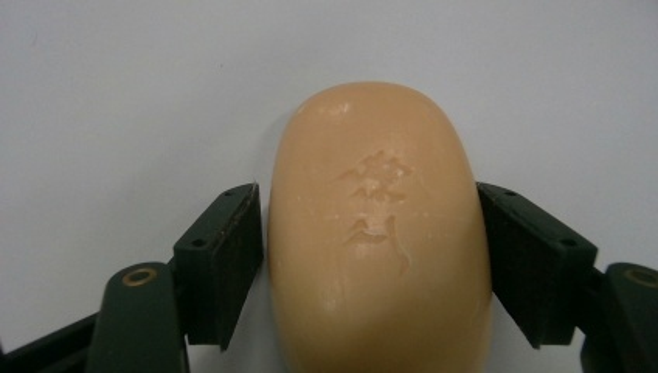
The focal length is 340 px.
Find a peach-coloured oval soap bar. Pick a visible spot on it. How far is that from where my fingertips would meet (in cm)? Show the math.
Where the fingertips would meet: pixel (357, 209), depth: about 11.4 cm
Peach-coloured oval soap bar: pixel (377, 244), depth: about 7.2 cm
Ahead = object depth - fingertip depth = 7.2 - 11.4 = -4.2 cm
Right of the fingertips: about 0.1 cm
Down from the fingertips: about 0.5 cm
Straight-line distance = sqrt(ahead^2 + right^2 + down^2) = sqrt((-4.2)^2 + 0.1^2 + 0.5^2) = 4.2 cm
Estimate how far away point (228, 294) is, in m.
0.07
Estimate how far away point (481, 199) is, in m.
0.09
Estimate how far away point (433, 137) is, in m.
0.08
